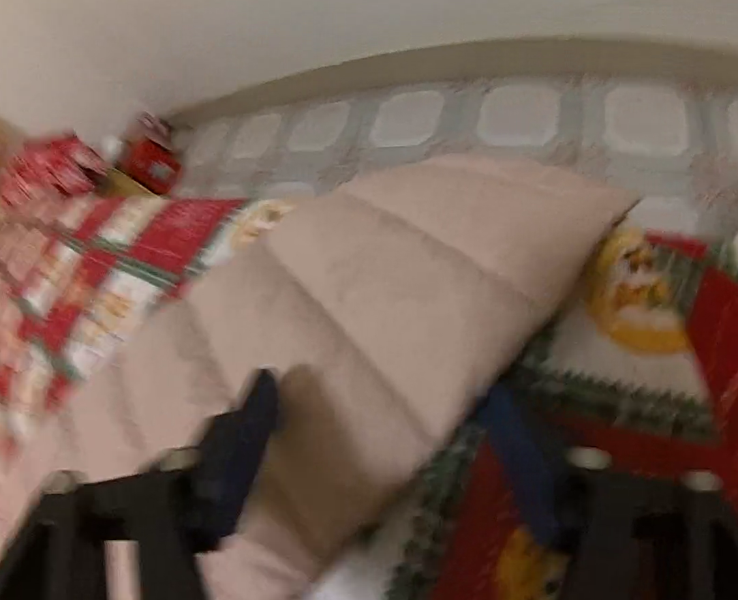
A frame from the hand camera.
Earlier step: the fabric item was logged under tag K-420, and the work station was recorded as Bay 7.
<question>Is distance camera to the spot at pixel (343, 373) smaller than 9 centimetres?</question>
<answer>Nope</answer>
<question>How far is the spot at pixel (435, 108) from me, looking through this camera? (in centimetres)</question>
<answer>108.1</answer>
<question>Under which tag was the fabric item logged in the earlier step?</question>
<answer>The fabric item was logged under tag K-420.</answer>
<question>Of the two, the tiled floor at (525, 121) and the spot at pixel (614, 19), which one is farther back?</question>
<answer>tiled floor at (525, 121)</answer>
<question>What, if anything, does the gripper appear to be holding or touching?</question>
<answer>The gripper's fingers are apart and do not clearly hold anything, although they are positioned at a pink quilted cloth.</answer>
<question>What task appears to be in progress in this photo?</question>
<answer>The task appears to involve handling, and possibly folding or spreading, a pink quilted cloth, although the exact goal is not clear.</answer>
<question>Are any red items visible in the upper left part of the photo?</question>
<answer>Yes, there are red items in the upper left part of the photo.</answer>
